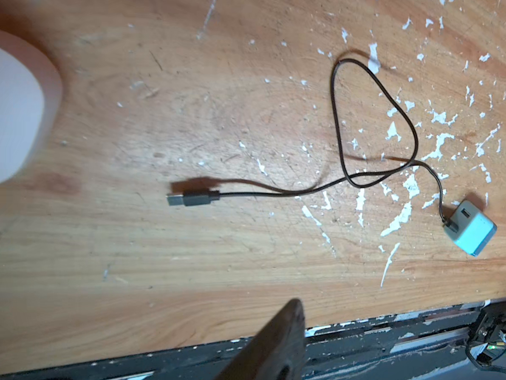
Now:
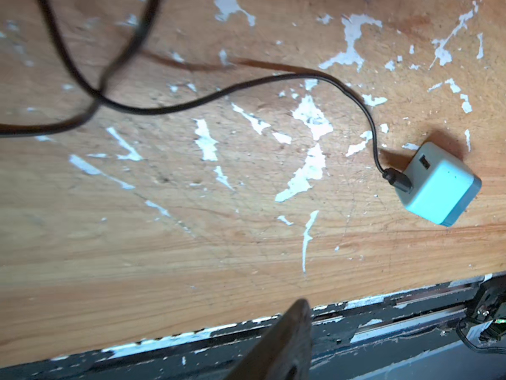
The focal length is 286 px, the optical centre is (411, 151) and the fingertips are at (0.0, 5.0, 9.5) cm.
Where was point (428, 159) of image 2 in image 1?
[467, 210]
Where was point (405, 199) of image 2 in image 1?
[454, 236]
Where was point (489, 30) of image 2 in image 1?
[504, 137]
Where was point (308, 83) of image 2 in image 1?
[414, 167]
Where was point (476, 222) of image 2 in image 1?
[485, 256]
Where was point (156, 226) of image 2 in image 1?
[321, 249]
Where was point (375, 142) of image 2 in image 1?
[440, 199]
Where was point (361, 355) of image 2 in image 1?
[396, 364]
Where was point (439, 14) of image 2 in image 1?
[481, 130]
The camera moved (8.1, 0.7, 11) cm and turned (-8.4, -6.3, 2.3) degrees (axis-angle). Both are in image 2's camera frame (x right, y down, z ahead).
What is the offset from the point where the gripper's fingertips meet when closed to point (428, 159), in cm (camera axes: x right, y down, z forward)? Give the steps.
Match in image 1: (467, 210)
Lens distortion: small
Without the rotation = (467, 210) rotated by (8.4, 6.3, -2.3) degrees = (501, 165)
Shift in x = 501 - 428 = 73 px
Pixels from centre = 501 - 411 = 90 px
Depth = (focal length * move right - pixels from centre * move ahead) / shift = (286 * 8.1 - 90 * 11) / 73 = (2316.6 - 990) / 73 = 1326.6 / 73 = 18.2 cm
Right of the camera = (x - centre x) * depth / focal length = (428 - 411) * 18.2 / 286 = 1.1 cm
Down from the camera = (y - centre y) * depth / focal length = (159 - 151) * 18.2 / 286 = 0.5 cm
Offset = (right, down, depth) - fingertips = (1.1, 0.5, 18.2) - (0.0, 5.0, 9.5) = (1.1, -4.5, 8.7) cm
Between the fingers? no
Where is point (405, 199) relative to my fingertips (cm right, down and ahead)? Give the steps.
Match in image 1: (454, 236)
Lens distortion: small
Without the rotation = (454, 236) rotated by (8.4, 6.3, -2.3) degrees = (488, 191)
Shift in x = 488 - 405 = 83 px
Pixels from centre = 488 - 411 = 77 px
Depth = (focal length * move right - pixels from centre * move ahead) / shift = (286 * 8.1 - 77 * 11) / 83 = (2316.6 - 847) / 83 = 1469.6 / 83 = 17.7 cm
Right of the camera ~ -0.4 cm
Down from the camera ~ 2.8 cm
Offset = (right, down, depth) - fingertips = (-0.4, 2.8, 17.7) - (0.0, 5.0, 9.5) = (-0.4, -2.2, 8.2) cm
Between the fingers? no
